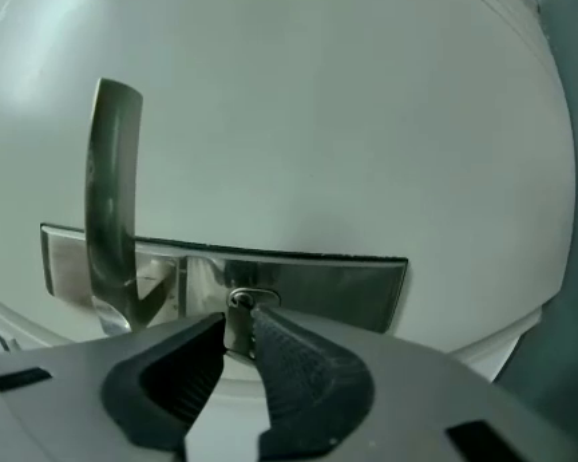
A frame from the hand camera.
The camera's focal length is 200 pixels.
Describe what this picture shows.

A gripper with black fingertips is at a small metal piece with a ring on a metal plate, beside a curved lever handle on a pale door.

What depth would a depth sensor at the camera report for pixel column 357, row 222? Tell me briefly.

Its depth is about 6.3 in.

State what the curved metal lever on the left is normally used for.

Opening a door

Range to the key near column 240, row 311? Tell me briefly.

Approximately 5.8 in.

I need the actual distance from the key near column 240, row 311 to pixel column 248, row 284, not the on-screen one. Tell me briefly.

Straight line: 1.0 in.

From where this photo was taken, how far away is pixel column 355, row 66? Tell me briefly.

Pixel column 355, row 66 sits about 5.4 in away.

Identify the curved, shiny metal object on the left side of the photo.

It is a metal door handle.

